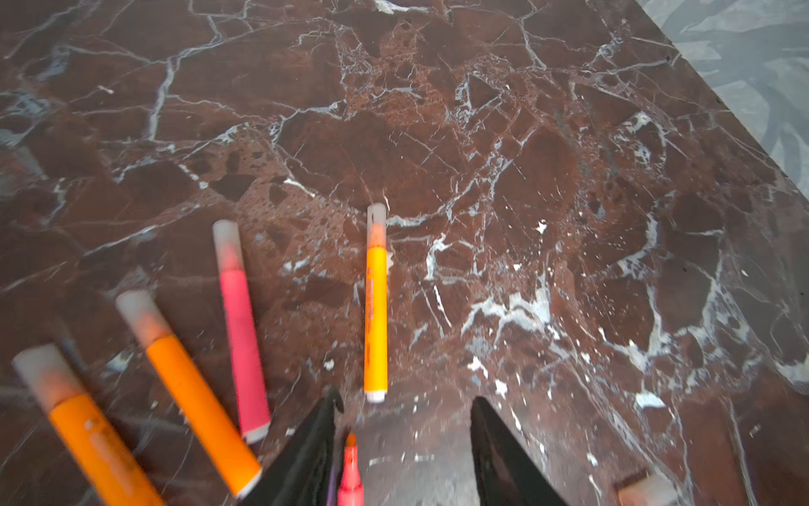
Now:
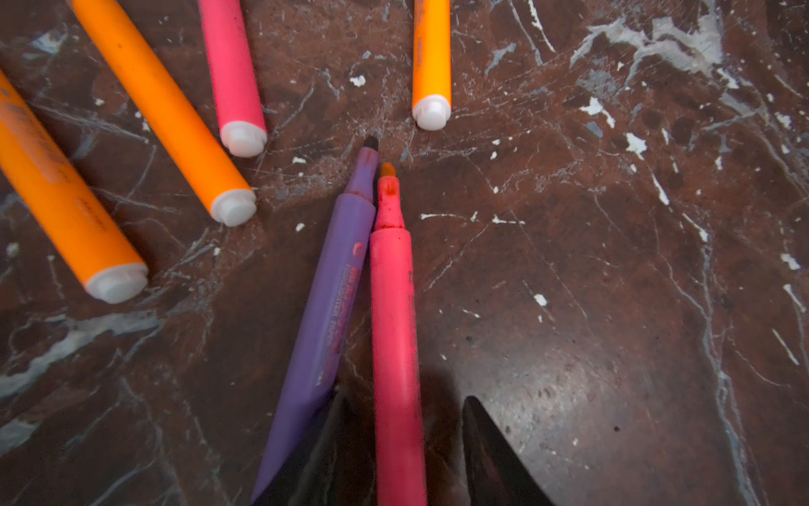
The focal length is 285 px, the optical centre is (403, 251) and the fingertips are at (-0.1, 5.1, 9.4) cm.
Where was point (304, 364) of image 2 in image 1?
out of view
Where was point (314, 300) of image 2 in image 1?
out of view
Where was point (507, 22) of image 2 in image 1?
[422, 308]
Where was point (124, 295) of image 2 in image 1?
out of view
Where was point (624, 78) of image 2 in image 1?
[493, 340]
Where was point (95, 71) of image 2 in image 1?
[151, 380]
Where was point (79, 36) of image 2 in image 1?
[141, 353]
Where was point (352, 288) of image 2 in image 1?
out of view
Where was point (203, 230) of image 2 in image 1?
[225, 496]
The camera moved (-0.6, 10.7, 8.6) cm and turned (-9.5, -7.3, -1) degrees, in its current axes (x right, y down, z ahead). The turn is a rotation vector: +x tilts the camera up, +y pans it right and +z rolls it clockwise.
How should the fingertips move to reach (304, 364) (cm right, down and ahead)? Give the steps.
In image 1: out of view, so can't triangulate
Depth by eye ≈ 9.1 cm
Right of the camera ≈ -3.2 cm
Down from the camera ≈ 3.4 cm
From the fingertips = (right, down, depth) - fingertips = (-3.2, 3.4, 9.1) - (-0.1, 5.1, 9.4) = (-3.1, -1.7, -0.3) cm
Is that point where the fingertips would close? maybe
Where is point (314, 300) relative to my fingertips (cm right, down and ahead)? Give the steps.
In image 1: out of view, so can't triangulate
Depth by eye ≈ 9.5 cm
Right of the camera = (x - centre x) × depth / focal length = (314 - 403) × 9.5 / 285 = -3.0 cm
Down from the camera = (y - centre y) × depth / focal length = (300 - 251) × 9.5 / 285 = 1.6 cm
From the fingertips = (right, down, depth) - fingertips = (-3.0, 1.6, 9.5) - (-0.1, 5.1, 9.4) = (-2.9, -3.5, 0.1) cm
Is that point where the fingertips would close? no
